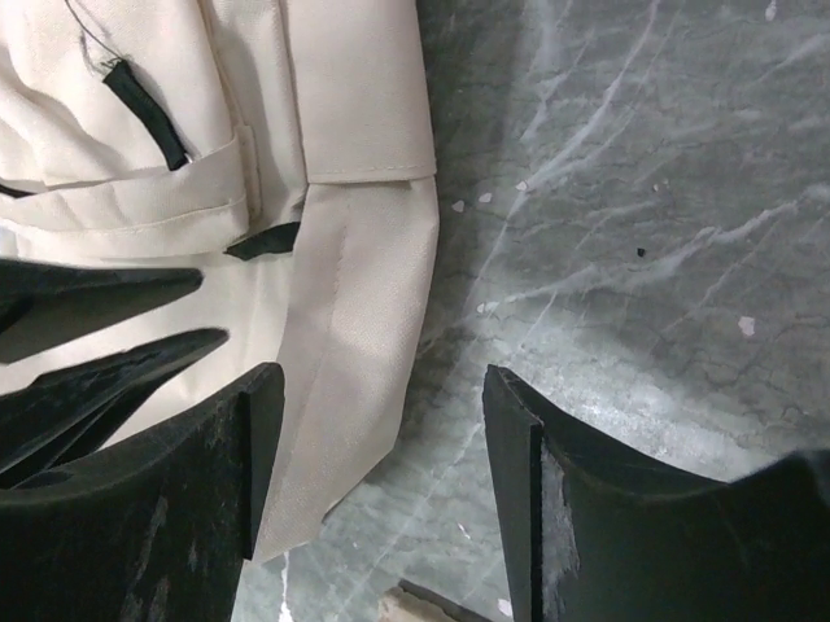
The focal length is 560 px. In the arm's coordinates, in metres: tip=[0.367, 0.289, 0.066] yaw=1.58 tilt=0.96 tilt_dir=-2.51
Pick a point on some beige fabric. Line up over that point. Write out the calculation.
Beige fabric: at (287, 84)
Where the gripper would land: (493, 345)
Gap right in the picture ≈ -0.058 m
Gap up in the picture ≈ 0.087 m
Picture right, in the arm's axes = (cos(yaw), sin(yaw)) = (cos(1.58), sin(1.58)) = (-0.009, 1.000)
Picture up, in the arm's axes = (-sin(yaw), cos(yaw)) = (-1.000, -0.009)
Move = gap right · picture right + gap up · picture up = -0.058 · (-0.009, 1.000) + 0.087 · (-1.000, -0.009) = (-0.086, -0.059) m
Target = tip + move = (0.367, 0.289) + (-0.086, -0.059) = (0.281, 0.230) m
Length of the move = √((-0.086)² + (-0.059)²) = 0.104 m
Lined up to begin with (within 0.02 m)? 0.104 ≥ 0.02, so no
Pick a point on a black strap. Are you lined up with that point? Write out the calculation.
Black strap: at (122, 83)
Where the gripper would land: (493, 345)
Gap right in the picture ≈ -0.121 m
Gap up in the picture ≈ 0.093 m
Picture right, in the arm's axes = (cos(yaw), sin(yaw)) = (cos(1.58), sin(1.58)) = (-0.009, 1.000)
Picture up, in the arm's axes = (-sin(yaw), cos(yaw)) = (-1.000, -0.009)
Move = gap right · picture right + gap up · picture up = -0.121 · (-0.009, 1.000) + 0.093 · (-1.000, -0.009) = (-0.092, -0.122) m
Target = tip + move = (0.367, 0.289) + (-0.092, -0.122) = (0.275, 0.167) m
Length of the move = √((-0.092)² + (-0.122)²) = 0.153 m
Lined up (within 0.02 m)? 0.153 ≥ 0.02, so no
